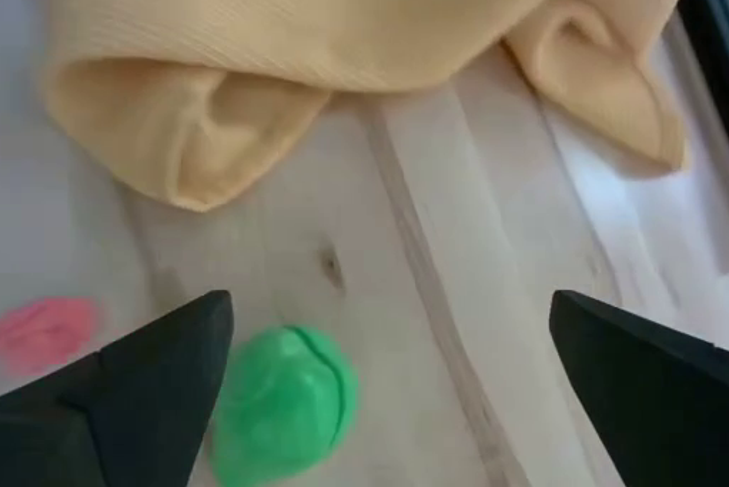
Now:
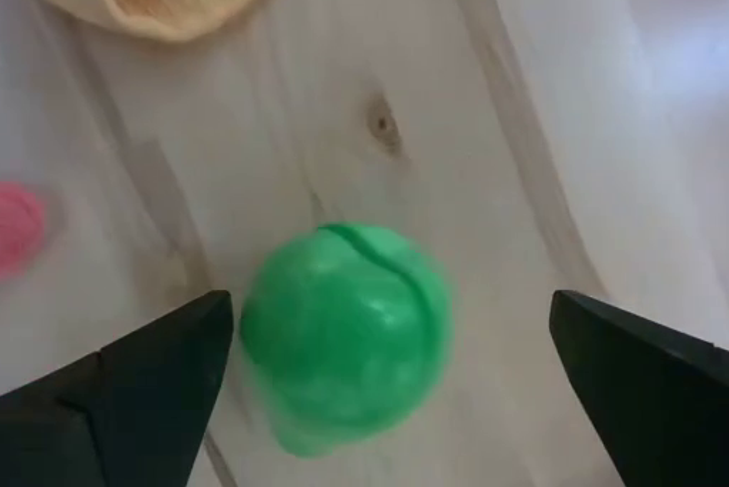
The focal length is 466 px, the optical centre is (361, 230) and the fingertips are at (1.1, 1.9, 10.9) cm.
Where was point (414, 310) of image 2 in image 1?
[335, 390]
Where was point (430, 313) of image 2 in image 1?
[344, 393]
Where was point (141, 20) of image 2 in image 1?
[186, 199]
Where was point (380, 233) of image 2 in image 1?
[321, 338]
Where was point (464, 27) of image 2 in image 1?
[388, 205]
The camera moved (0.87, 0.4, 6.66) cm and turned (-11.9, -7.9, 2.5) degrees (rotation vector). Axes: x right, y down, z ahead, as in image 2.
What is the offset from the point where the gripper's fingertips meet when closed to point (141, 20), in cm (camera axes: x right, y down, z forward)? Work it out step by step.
Match in image 1: (186, 199)
Lens distortion: small
Without the rotation = (186, 199) rotated by (11.9, 7.9, -2.5) degrees = (248, 109)
Parallax in x = 248 - 141 = 107 px
Pixels from centre = 248 - 361 = -113 px
Depth = (focal length * move right - pixels from centre * move ahead) / parallax = (466 * 0.87 - (-113) * 6.66) / 107 = (405.42 - (-752.58)) / 107 = 1158 / 107 = 10.8 cm
Right of the camera = (x - centre x) * depth / focal length = (141 - 361) * 10.8 / 466 = -5.1 cm
Down from the camera = (y - centre y) * depth / focal length = (20 - 230) * 10.8 / 466 = -4.9 cm
Offset = (right, down, depth) - fingertips = (-5.1, -4.9, 10.8) - (1.1, 1.9, 10.9) = (-6.2, -6.8, -0.1) cm
Is that point where the fingertips would close? no
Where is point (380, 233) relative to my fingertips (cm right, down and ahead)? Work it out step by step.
Match in image 1: (321, 338)
Lens distortion: small
Without the rotation = (321, 338) rotated by (11.9, 7.9, -2.5) degrees = (388, 239)
Parallax in x = 388 - 380 = 8 px, too small to triangulate
Depth by eye ~ 11.6 cm
Right of the camera = (x - centre x) * depth / focal length = (380 - 361) * 11.6 / 466 = 0.5 cm
Down from the camera = (y - centre y) * depth / focal length = (233 - 230) * 11.6 / 466 = 0.1 cm
Offset = (right, down, depth) - fingertips = (0.5, 0.1, 11.6) - (1.1, 1.9, 10.9) = (-0.6, -1.8, 0.7) cm
Is that point where the fingertips would close? maybe
